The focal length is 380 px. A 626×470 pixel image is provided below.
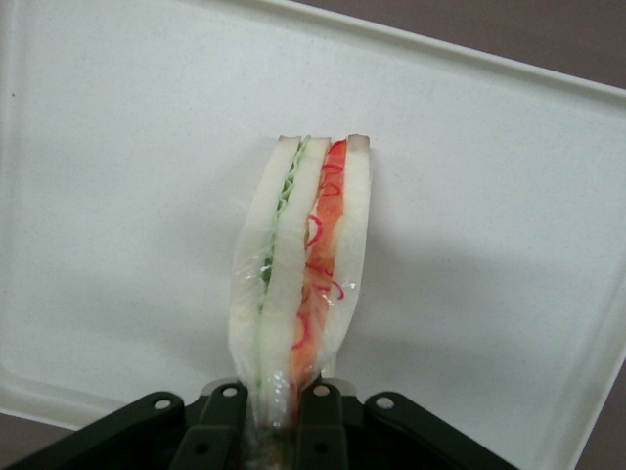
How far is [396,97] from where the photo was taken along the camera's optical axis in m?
0.200

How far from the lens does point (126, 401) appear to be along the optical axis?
9.49 inches

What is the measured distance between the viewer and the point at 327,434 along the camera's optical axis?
9.0cm

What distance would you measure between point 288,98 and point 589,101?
0.158m

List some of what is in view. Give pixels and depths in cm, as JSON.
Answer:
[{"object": "sandwich", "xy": [302, 283], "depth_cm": 13.5}, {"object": "tray", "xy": [117, 197], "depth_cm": 21.6}]

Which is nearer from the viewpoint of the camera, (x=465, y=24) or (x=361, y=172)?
(x=361, y=172)

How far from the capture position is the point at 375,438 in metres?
0.105

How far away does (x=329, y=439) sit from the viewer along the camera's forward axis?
8.9 centimetres

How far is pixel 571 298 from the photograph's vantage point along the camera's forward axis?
217mm

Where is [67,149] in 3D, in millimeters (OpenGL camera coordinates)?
(-140, 51, -212)

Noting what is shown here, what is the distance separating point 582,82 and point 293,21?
0.153 metres

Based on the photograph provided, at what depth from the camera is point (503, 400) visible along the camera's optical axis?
23.1 centimetres

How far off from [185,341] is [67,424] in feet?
0.322

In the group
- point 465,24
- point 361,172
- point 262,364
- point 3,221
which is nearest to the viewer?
point 262,364

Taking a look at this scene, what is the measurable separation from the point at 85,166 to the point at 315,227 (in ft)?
0.495

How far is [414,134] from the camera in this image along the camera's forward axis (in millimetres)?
204

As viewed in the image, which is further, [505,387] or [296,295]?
[505,387]

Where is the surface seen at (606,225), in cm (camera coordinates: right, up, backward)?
(16.2, 0.8, -20.9)
